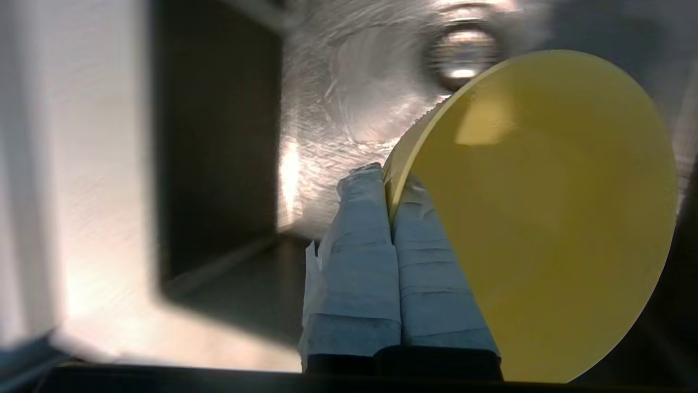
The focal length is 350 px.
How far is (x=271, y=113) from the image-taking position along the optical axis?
500 mm

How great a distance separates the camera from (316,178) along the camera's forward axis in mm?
516

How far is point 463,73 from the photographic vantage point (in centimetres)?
42.4

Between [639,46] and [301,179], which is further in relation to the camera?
[301,179]

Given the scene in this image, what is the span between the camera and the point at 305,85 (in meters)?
0.493

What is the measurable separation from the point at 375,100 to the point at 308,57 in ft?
0.375

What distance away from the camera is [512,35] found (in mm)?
400

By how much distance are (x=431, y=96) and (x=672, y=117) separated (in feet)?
0.819

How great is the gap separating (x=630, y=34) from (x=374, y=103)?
283 mm

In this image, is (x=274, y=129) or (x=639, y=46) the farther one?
(x=274, y=129)

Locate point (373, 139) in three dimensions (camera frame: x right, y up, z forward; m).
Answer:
(0.031, 0.080, 0.478)

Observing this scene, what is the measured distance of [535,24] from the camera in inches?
15.37

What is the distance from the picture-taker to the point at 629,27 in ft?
1.168

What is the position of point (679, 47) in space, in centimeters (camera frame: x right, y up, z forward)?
(32.6, 14.9, 34.3)

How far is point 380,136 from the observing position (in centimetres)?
47.4

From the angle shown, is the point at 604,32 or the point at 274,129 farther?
the point at 274,129

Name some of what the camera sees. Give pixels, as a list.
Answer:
- bowl (550, 207)

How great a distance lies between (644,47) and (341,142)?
352 mm
